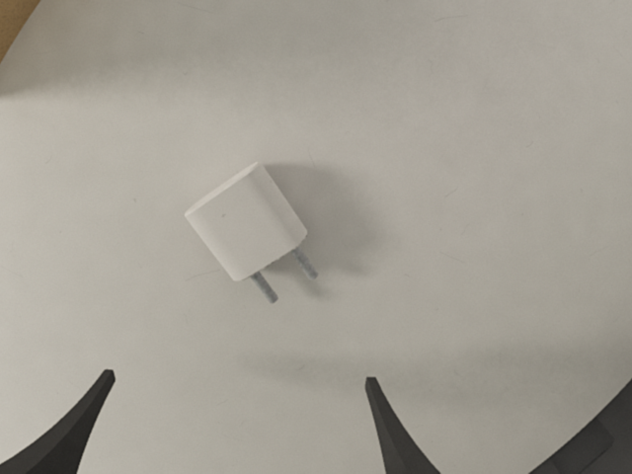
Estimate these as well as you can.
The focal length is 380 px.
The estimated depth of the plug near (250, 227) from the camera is 13.1 cm.
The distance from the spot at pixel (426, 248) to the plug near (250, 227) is 7.8 cm.
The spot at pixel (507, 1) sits 12.9 cm from the camera.
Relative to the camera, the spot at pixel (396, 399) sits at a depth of 19.0 cm.
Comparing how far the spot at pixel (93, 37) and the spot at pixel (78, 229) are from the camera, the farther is the spot at pixel (78, 229).
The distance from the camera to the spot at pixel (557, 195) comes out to 16.1 cm.
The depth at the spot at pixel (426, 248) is 16.2 cm.
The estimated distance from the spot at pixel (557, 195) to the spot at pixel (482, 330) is 7.9 cm.
